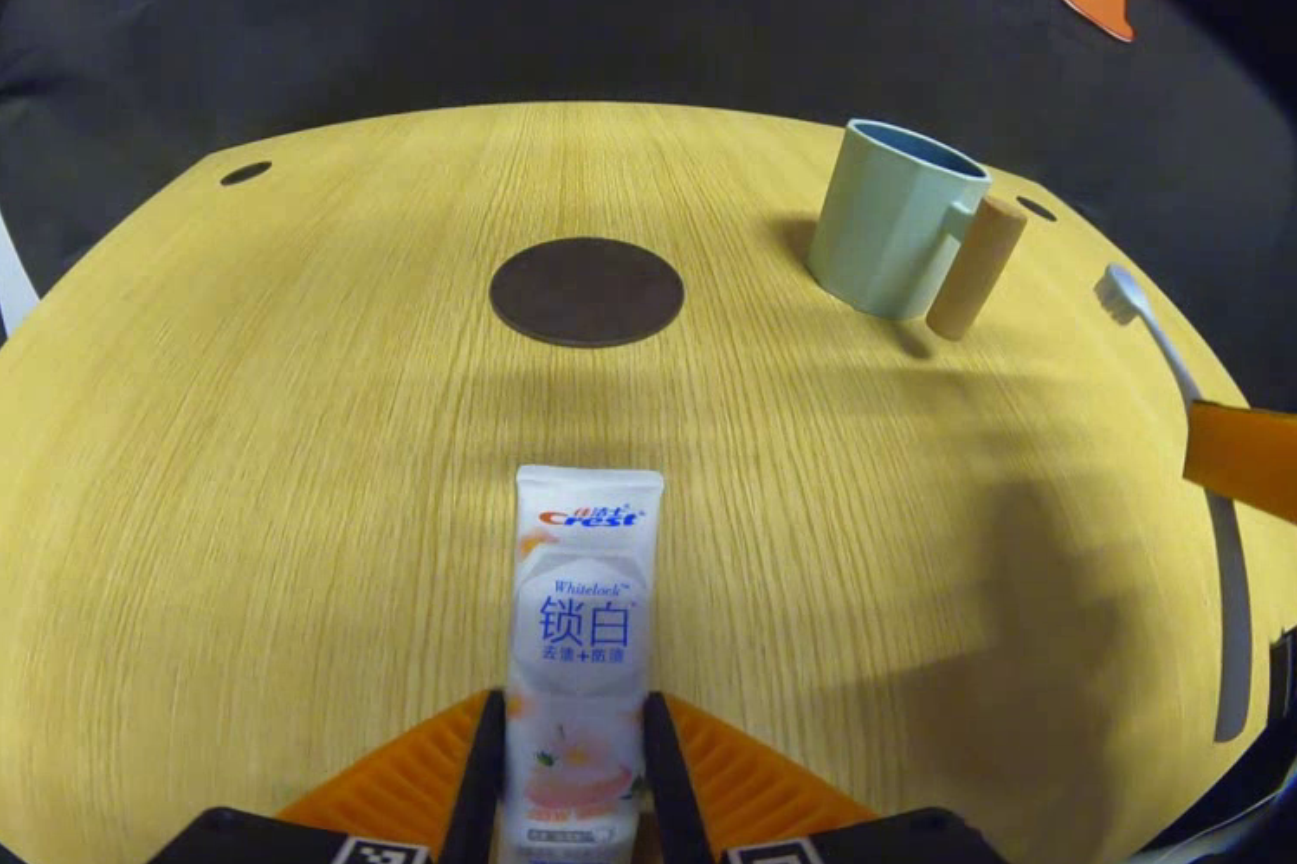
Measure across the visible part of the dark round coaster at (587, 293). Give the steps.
True size ≈ 9.6 cm
Edges: (490, 292), (683, 292)
Size in the image = 683 - 490 = 193 px
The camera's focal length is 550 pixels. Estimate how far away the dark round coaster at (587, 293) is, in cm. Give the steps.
Depth = focal length * true size / size in the image = 550 * 9.6 / 193 = 27.4 cm
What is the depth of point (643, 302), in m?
0.26
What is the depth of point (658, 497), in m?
0.14
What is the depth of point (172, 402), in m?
0.23
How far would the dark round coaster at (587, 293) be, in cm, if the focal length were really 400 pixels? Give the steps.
Depth = focal length * true size / size in the image = 400 * 9.6 / 193 = 19.9 cm
